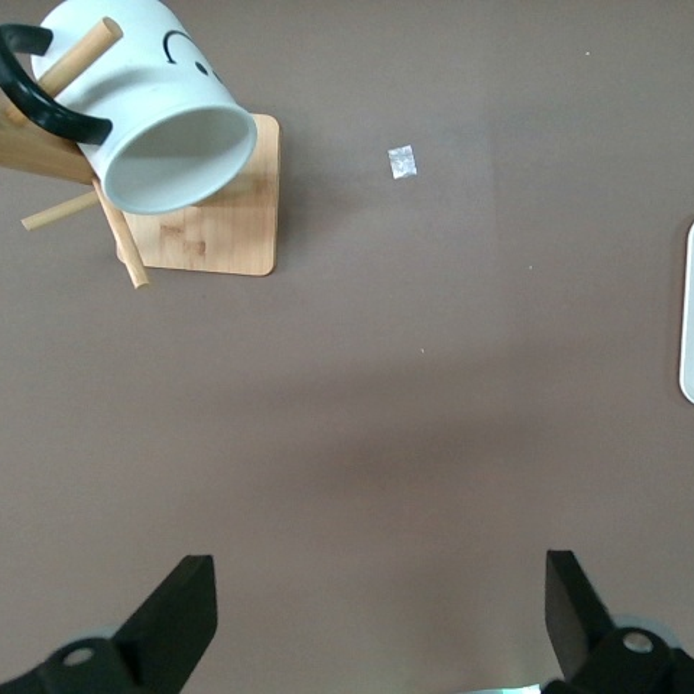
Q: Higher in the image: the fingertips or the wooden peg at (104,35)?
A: In the image, the wooden peg at (104,35) appears higher than the fingertips.
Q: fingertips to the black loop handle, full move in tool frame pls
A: Roughly 174 mm to the left, 195 mm up and 104 mm forward.
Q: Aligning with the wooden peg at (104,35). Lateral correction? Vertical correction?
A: Slide 125 mm to the left and 191 mm up.
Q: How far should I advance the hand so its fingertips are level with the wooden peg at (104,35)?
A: 90 mm ahead.
